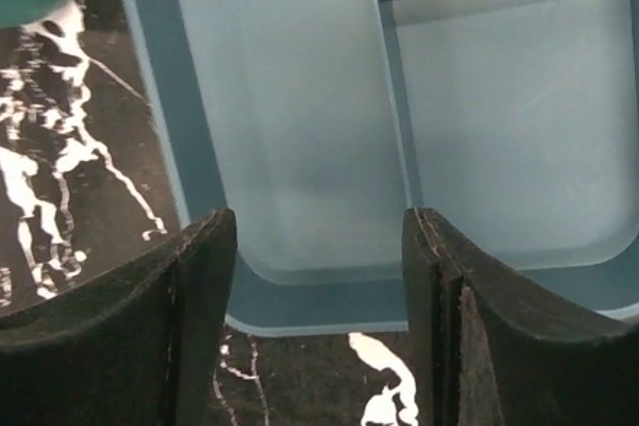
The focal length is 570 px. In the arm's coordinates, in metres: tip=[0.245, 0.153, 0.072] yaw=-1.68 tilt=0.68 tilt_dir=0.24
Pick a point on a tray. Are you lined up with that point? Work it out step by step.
Tray: at (305, 105)
Spot straight below the gripper: (362, 163)
Gap right in the image ≈ -0.020 m
Gap up in the image ≈ 0.020 m
Image right, in the arm's axes = (cos(yaw), sin(yaw)) = (cos(-1.68), sin(-1.68)) = (-0.109, -0.994)
Image up, in the arm's axes = (-sin(yaw), cos(yaw)) = (0.994, -0.109)
Move = gap right * image right + gap up * image up = -0.020 * (-0.109, -0.994) + 0.020 * (0.994, -0.109) = (0.022, 0.018) m
Target = tip + move = (0.245, 0.153) + (0.022, 0.018) = (0.267, 0.171) m
Length of the move = sqrt(0.022^2 + 0.018^2) = 0.028 m
Lined up (within 0.02 m)? 0.028 >= 0.02, so no
